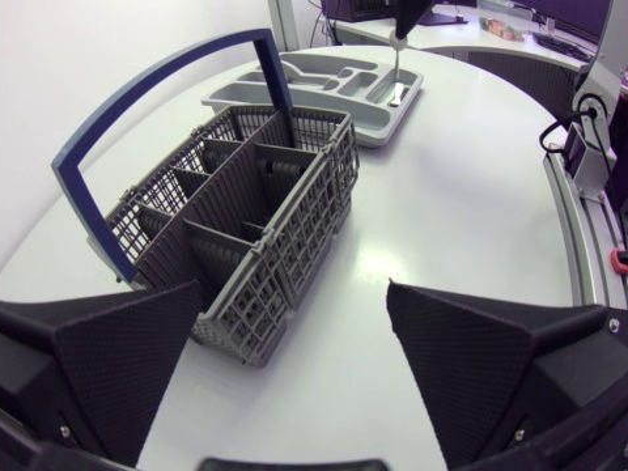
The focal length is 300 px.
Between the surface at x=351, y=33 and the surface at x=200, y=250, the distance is 124.7 cm.
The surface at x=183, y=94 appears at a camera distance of 69.2 cm.
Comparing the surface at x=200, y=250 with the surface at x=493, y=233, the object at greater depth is the surface at x=493, y=233.
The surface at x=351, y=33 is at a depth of 105.8 cm.
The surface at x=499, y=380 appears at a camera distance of 4.9 cm.
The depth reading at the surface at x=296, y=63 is 63.2 cm.
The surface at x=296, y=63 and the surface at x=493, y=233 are 59.0 cm apart.
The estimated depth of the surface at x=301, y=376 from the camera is 23.0 cm.
